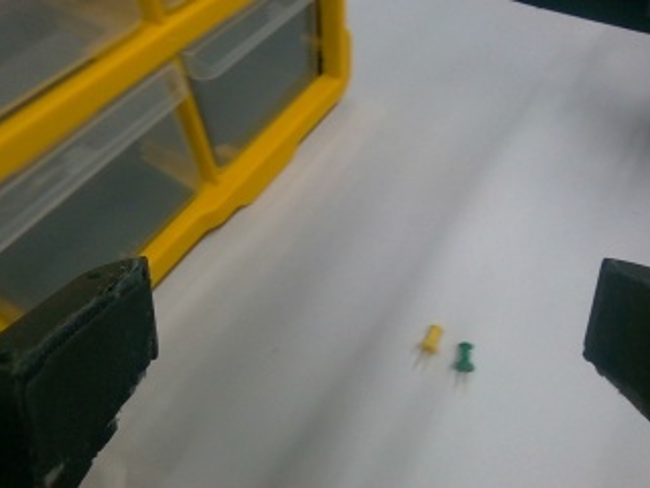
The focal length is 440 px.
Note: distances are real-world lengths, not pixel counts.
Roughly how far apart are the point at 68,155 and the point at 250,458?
0.143 metres

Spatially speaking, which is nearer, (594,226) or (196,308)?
(196,308)

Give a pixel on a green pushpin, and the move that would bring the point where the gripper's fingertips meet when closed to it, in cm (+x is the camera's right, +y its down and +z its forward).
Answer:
[462,358], offset (5.4, 4.8, 9.7)

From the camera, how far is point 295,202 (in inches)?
10.87

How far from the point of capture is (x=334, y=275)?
24.4 cm

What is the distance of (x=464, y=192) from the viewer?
0.275m

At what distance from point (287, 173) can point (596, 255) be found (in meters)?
0.191

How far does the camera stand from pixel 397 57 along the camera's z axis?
363mm

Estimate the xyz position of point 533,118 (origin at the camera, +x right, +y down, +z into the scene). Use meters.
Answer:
(0.149, -0.090, 0.313)

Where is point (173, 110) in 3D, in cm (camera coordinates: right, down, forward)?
(-7.1, -6.2, 20.6)

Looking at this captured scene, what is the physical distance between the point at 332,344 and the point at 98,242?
0.120 meters

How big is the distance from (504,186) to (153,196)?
0.208 m

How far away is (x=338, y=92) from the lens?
12.15 inches

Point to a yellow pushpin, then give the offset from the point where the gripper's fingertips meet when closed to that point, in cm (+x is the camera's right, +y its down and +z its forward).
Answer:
(429, 338), offset (3.9, 4.0, 10.2)

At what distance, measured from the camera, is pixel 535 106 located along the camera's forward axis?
320mm

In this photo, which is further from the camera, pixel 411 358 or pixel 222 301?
pixel 222 301

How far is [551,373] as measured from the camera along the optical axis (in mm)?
207

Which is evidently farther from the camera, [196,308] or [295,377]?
[196,308]

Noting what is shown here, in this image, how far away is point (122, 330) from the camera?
0.246 feet
